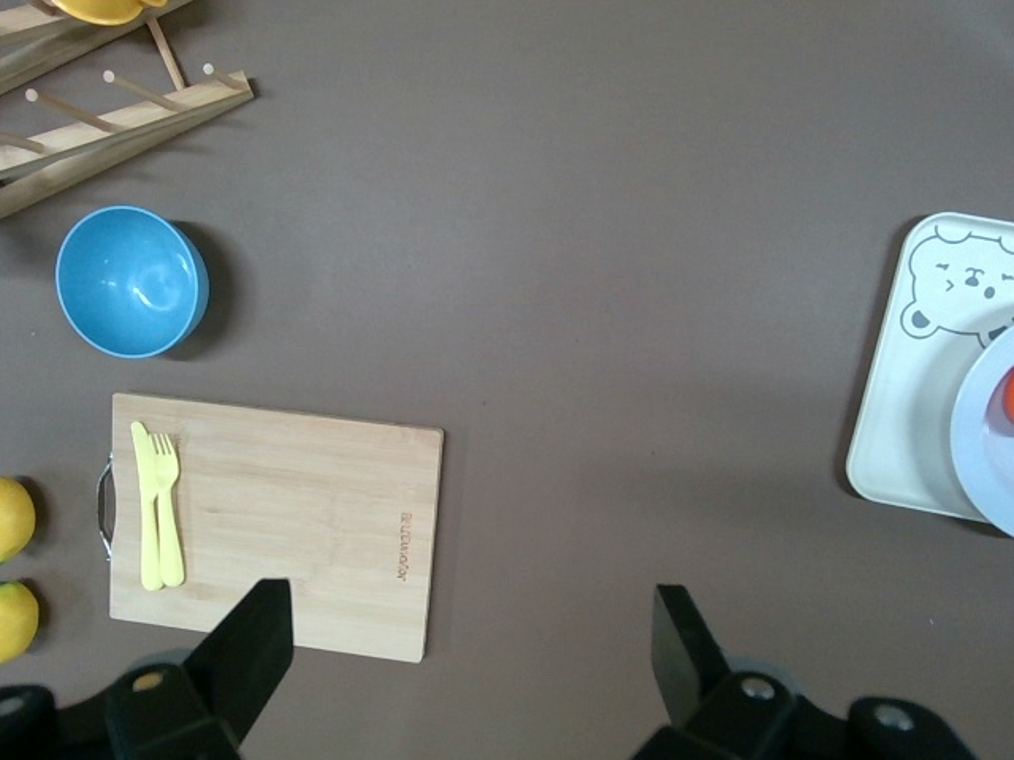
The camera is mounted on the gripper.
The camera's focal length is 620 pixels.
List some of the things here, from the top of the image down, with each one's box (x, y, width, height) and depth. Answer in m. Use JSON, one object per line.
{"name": "wooden dish rack", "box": [0, 0, 254, 218], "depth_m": 0.557}
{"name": "blue bowl", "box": [55, 206, 154, 152], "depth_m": 0.581}
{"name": "white bear tray", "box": [846, 212, 168, 309], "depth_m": 0.549}
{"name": "light blue plate", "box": [951, 328, 63, 207], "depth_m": 0.558}
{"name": "wooden cutting board", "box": [109, 394, 335, 268], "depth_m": 0.598}
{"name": "yellow knife", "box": [132, 421, 31, 170], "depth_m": 0.613}
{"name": "yellow fork", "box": [151, 432, 34, 155], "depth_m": 0.600}
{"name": "yellow lemon", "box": [0, 477, 36, 85], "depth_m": 0.602}

